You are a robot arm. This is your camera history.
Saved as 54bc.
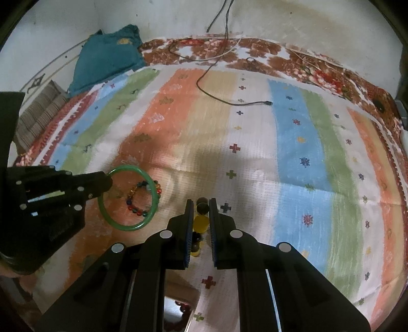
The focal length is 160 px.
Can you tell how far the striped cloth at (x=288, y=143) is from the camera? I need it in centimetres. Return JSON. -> {"value_cm": 28.4}
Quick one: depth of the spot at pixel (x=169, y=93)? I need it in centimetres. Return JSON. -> {"value_cm": 39.7}
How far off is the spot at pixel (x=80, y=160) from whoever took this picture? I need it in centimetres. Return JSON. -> {"value_cm": 28.9}
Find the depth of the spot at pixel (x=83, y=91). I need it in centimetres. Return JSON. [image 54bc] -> {"value_cm": 48.9}
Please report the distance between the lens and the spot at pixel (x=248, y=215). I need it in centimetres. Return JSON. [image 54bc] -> {"value_cm": 21.7}
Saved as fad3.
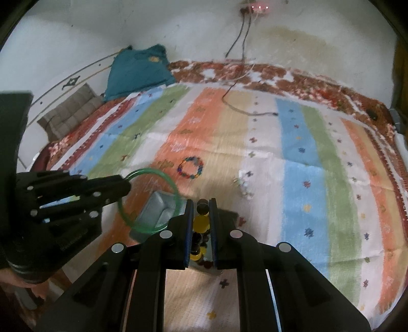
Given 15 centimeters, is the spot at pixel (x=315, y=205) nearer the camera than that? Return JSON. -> {"value": false}
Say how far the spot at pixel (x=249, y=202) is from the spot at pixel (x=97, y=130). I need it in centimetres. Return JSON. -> {"value_cm": 59.3}
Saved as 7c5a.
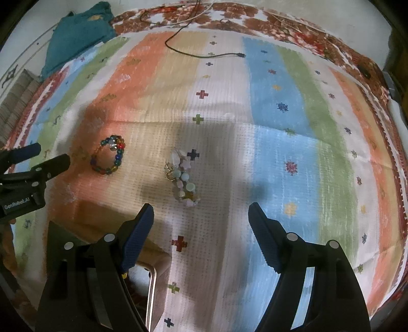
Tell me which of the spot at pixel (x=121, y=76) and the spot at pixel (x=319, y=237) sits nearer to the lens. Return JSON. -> {"value": "spot at pixel (x=319, y=237)"}
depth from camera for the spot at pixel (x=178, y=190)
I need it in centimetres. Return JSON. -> {"value_cm": 18.9}
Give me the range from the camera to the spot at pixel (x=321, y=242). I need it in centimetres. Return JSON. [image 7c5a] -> {"value_cm": 15.6}
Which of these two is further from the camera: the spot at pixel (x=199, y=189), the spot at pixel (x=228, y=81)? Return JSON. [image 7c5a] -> {"value": "spot at pixel (x=228, y=81)"}
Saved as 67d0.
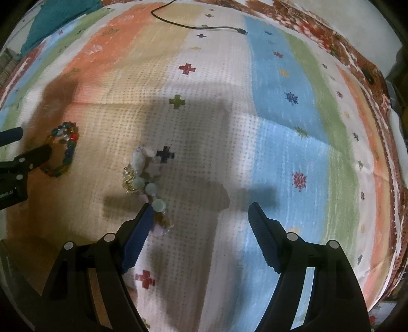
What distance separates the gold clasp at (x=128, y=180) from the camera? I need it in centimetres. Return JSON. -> {"value_cm": 12.5}
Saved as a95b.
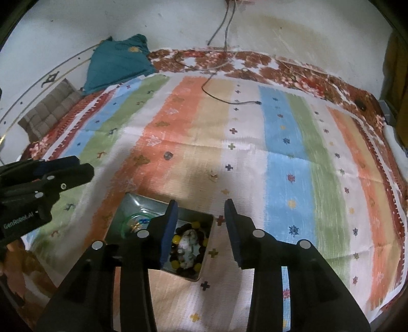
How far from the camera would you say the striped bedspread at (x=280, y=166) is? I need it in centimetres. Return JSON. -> {"value_cm": 31.6}
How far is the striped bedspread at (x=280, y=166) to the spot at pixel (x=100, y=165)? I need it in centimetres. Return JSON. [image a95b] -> {"value_cm": 42.0}
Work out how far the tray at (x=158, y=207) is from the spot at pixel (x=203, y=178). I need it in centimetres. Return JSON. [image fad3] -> {"value_cm": 11.9}
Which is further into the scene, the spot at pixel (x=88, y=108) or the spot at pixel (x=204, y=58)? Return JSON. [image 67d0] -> {"value": "spot at pixel (x=204, y=58)"}
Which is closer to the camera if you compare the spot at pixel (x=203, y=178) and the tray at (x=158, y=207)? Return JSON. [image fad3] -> {"value": "tray at (x=158, y=207)"}
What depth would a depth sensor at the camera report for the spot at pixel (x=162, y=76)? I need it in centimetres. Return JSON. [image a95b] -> {"value_cm": 61.3}
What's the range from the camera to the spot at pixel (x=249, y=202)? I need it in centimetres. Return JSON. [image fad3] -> {"value_cm": 28.8}
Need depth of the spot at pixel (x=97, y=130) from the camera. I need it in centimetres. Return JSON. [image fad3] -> {"value_cm": 50.6}
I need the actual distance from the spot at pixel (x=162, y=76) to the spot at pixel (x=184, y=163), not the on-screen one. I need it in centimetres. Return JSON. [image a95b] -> {"value_cm": 51.2}
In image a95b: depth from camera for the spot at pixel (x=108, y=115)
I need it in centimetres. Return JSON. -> {"value_cm": 46.0}
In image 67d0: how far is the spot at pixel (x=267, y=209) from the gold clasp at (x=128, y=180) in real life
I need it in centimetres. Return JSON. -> {"value_cm": 12.7}
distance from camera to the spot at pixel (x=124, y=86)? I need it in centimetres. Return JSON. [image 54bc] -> {"value_cm": 45.3}
